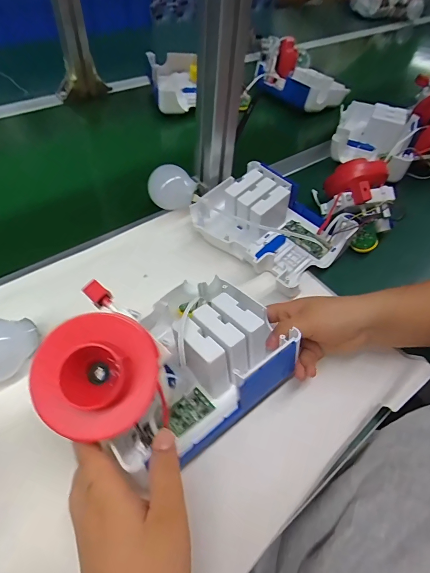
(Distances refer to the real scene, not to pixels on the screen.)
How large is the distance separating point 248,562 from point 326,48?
4.450 ft

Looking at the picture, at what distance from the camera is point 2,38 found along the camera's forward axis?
883 millimetres

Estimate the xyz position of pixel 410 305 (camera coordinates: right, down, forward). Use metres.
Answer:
(0.195, 0.019, 0.339)

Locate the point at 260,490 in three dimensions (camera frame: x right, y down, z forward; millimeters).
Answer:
(43, 194, 323)

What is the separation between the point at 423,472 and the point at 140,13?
1.321 m

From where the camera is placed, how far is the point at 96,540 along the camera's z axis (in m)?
0.205

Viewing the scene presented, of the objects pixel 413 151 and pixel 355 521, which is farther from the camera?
pixel 413 151

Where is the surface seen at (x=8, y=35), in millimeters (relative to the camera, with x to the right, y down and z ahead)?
(-534, -648, 878)

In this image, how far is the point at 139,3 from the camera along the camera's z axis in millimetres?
1017

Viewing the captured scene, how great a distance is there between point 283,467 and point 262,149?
722mm

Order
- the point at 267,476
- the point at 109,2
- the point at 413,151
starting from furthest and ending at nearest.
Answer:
the point at 109,2 → the point at 413,151 → the point at 267,476

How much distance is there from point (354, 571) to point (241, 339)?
170 millimetres

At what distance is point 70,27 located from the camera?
0.647 metres

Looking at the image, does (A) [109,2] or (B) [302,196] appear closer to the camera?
(B) [302,196]

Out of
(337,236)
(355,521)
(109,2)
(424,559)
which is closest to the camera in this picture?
(424,559)

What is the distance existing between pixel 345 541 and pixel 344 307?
18.7 cm

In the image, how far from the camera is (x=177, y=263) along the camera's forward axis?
0.440 meters

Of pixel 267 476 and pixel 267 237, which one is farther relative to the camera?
pixel 267 237

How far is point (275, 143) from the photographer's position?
81.5cm

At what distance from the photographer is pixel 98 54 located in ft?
3.758

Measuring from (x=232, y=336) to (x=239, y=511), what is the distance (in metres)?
0.161

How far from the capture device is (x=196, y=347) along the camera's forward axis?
0.297m

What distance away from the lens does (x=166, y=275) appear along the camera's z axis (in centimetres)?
43.4
